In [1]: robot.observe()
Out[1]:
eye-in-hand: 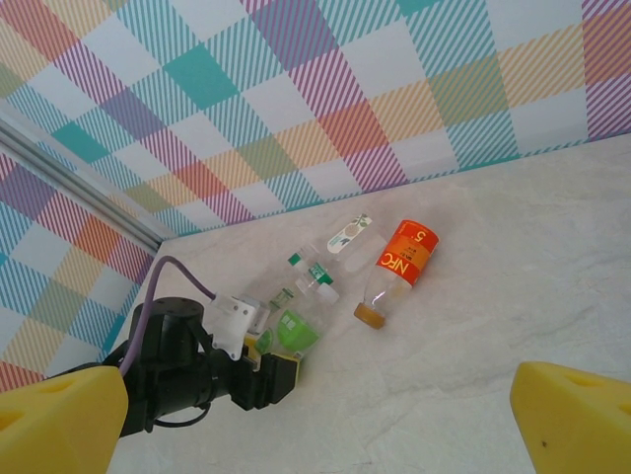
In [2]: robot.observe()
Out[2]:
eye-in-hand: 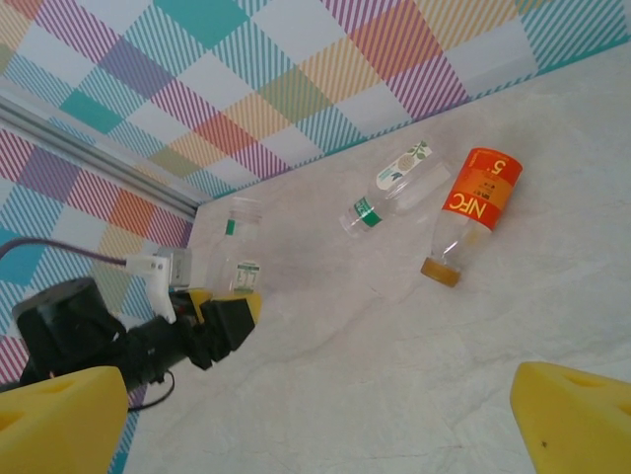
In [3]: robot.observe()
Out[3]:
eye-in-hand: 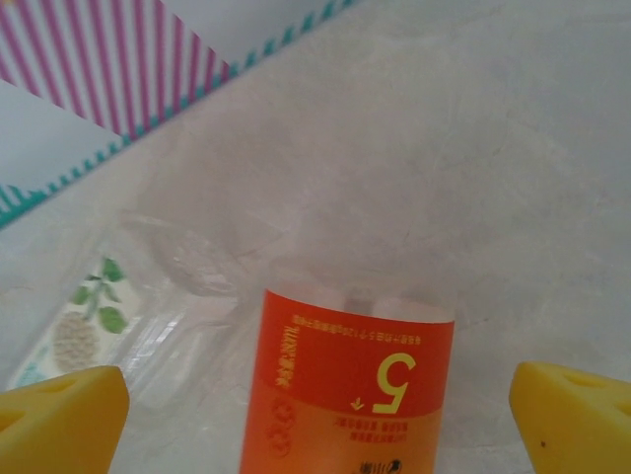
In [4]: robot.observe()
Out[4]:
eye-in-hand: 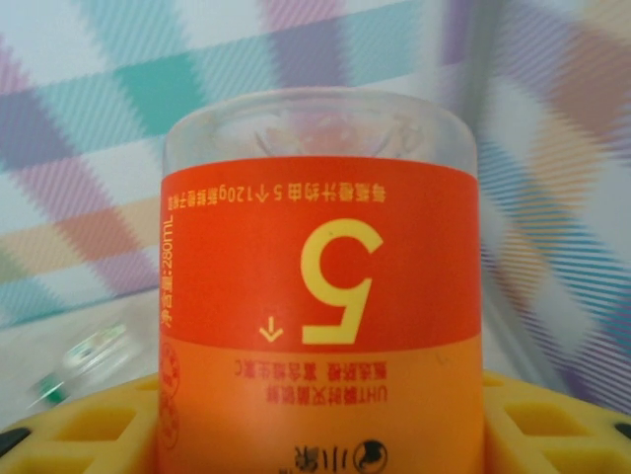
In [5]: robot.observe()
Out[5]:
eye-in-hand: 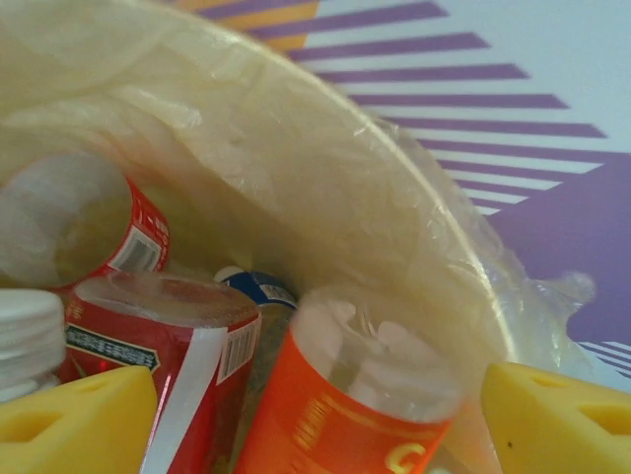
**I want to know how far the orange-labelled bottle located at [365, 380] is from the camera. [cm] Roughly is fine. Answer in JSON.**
{"answer_cm": 13}

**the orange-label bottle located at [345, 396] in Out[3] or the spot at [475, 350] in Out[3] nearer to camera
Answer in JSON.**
{"answer": "orange-label bottle located at [345, 396] in Out[3]"}

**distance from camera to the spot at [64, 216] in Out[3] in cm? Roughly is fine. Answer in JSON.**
{"answer_cm": 24}

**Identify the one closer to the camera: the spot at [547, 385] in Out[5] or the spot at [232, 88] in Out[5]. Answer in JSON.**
{"answer": "spot at [547, 385] in Out[5]"}

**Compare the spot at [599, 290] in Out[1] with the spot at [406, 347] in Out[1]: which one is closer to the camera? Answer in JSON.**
{"answer": "spot at [599, 290] in Out[1]"}

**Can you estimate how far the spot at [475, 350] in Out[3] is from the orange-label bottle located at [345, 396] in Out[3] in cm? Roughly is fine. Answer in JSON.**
{"answer_cm": 7}

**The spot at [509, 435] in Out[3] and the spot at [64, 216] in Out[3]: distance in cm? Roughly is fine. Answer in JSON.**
{"answer_cm": 26}

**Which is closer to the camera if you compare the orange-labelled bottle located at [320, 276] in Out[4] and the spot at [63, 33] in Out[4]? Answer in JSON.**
{"answer": "orange-labelled bottle located at [320, 276] in Out[4]"}

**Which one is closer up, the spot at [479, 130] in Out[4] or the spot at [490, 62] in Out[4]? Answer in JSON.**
{"answer": "spot at [490, 62] in Out[4]"}

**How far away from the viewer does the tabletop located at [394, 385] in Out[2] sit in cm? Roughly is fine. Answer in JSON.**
{"answer_cm": 44}

